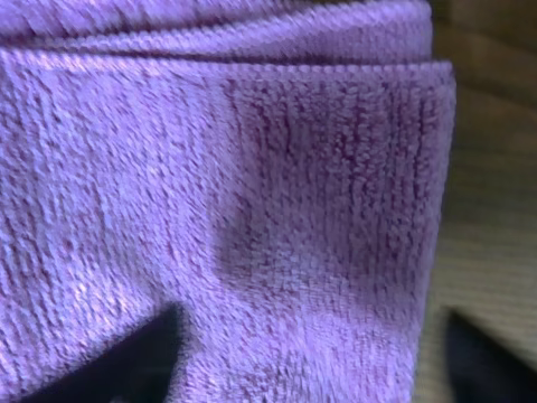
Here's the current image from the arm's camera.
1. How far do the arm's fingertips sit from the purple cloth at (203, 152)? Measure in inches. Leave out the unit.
2.3
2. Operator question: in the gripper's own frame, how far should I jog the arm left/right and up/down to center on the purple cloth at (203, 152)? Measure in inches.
left 1.2, then up 1.6
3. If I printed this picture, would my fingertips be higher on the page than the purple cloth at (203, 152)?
no
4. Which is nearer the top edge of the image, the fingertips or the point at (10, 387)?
the fingertips
